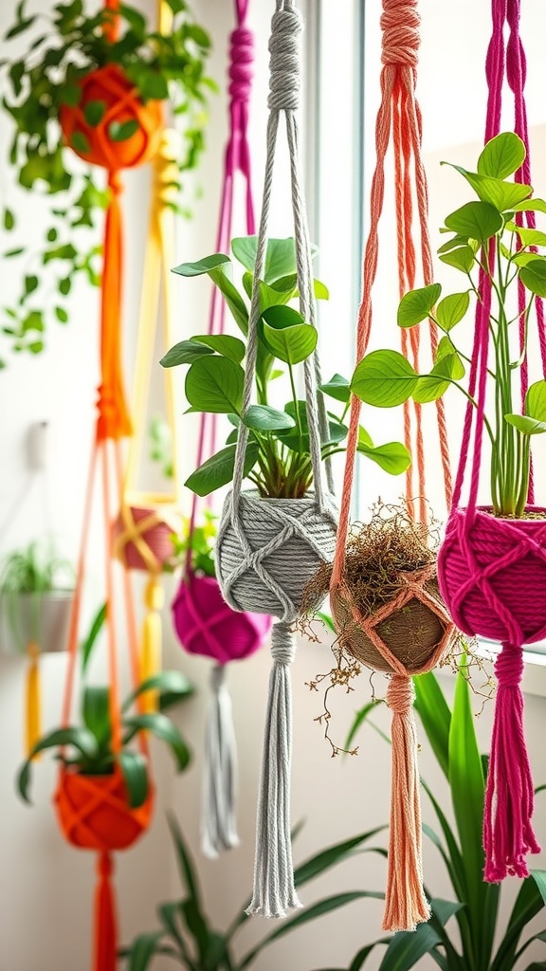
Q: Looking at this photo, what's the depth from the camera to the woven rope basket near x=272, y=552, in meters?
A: 1.519 m
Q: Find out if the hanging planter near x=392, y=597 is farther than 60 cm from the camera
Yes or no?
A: Yes
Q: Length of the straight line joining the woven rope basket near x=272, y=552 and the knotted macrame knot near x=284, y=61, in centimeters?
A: 50.8 cm
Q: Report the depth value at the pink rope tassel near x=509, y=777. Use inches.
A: 55.0 in
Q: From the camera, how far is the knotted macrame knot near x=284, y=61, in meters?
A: 1.545 m
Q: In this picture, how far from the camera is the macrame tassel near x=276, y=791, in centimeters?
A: 155.2 cm
